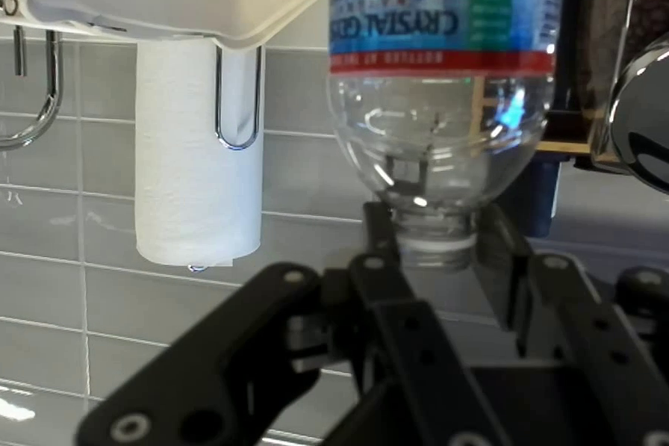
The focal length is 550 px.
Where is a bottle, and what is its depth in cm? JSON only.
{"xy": [446, 6], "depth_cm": 12.8}
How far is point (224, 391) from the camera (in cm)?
8.9
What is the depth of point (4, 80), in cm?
73.9
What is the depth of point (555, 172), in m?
0.518
